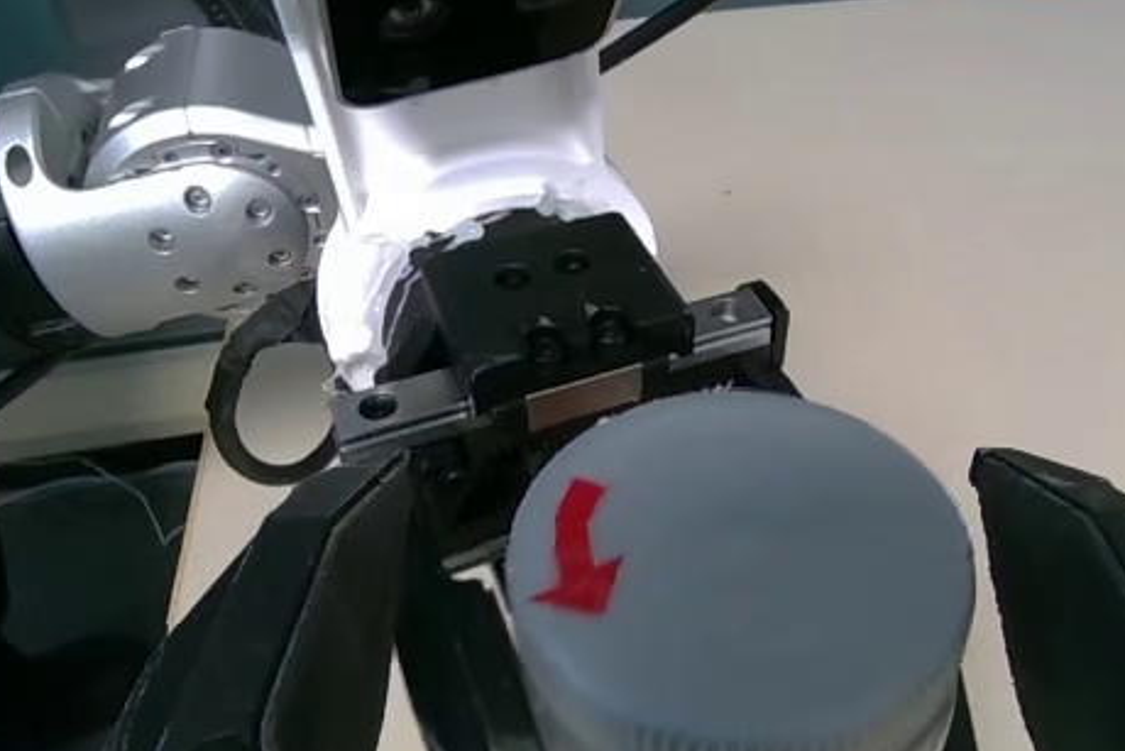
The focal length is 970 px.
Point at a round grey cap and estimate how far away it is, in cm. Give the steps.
Pixel: (744, 576)
Edge pixels: (509, 595), (972, 595)
Span in pixels = 972 - 509 = 463 px
Actual span: about 5.3 cm
Depth = focal length * actual span / span in pixels = 970 * 5.3 / 463 = 11.1 cm
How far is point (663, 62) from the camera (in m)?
0.628
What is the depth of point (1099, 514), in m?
0.096
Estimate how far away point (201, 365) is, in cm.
115.4
